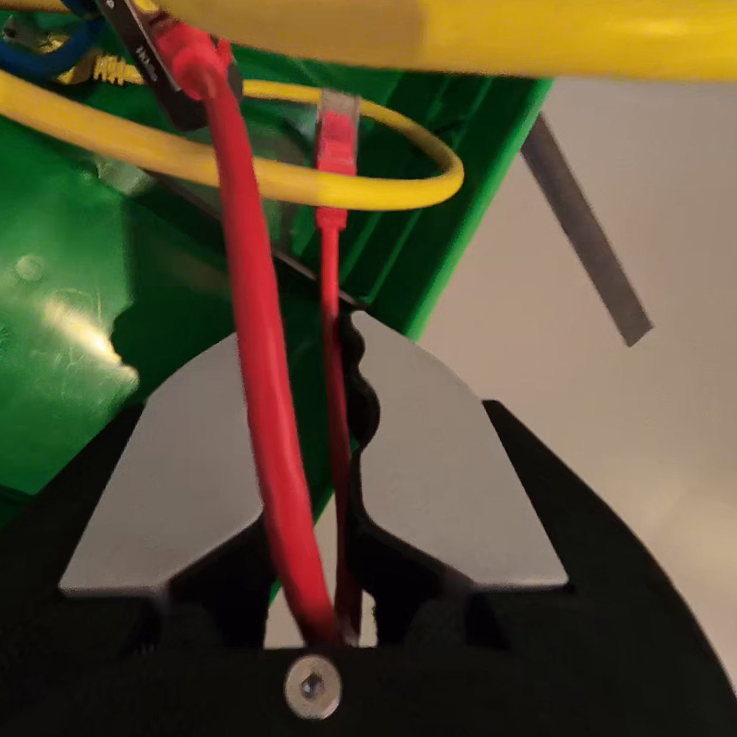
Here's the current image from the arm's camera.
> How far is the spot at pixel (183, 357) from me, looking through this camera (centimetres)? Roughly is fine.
21 cm.
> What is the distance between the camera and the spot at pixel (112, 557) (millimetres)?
65 mm.
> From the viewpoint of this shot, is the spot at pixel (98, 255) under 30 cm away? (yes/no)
Yes.
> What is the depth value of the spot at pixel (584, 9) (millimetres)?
43 mm.
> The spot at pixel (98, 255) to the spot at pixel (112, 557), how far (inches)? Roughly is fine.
6 in.
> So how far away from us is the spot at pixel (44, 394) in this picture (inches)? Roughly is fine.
7 in.
